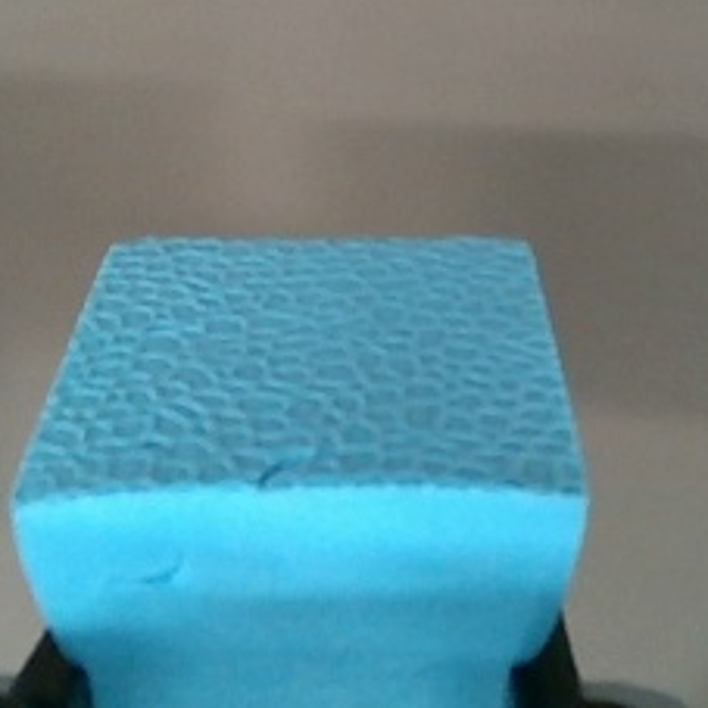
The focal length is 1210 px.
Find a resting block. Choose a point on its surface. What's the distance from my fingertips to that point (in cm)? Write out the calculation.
Where the fingertips would meet: at (324, 625), depth ≈ 16.4 cm
Resting block: at (304, 506), depth ≈ 11.7 cm
Forward = object depth − fingertip depth = 11.7 − 16.4 = -4.7 cm
Right of the fingertips ≈ 0.1 cm
Down from the fingertips ≈ -2.9 cm
Distance = √(forward² + right² + down²) = √((-4.7)² + 0.1² + (-2.9)²) = 5.5 cm
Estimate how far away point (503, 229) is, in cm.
29.6
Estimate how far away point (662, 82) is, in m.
0.28
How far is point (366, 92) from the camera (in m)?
0.28
